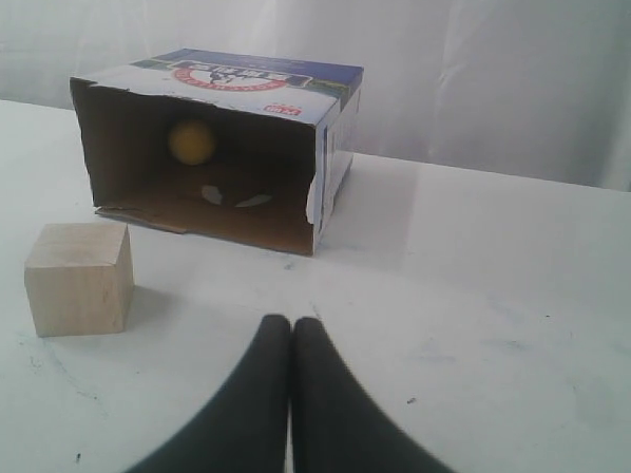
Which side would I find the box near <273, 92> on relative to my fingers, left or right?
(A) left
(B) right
A
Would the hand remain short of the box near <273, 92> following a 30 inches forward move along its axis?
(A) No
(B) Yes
A
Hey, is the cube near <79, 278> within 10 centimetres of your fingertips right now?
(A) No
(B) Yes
A
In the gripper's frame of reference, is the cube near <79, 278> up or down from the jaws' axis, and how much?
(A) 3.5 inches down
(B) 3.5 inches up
A
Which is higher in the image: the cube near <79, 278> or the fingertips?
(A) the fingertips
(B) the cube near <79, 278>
B
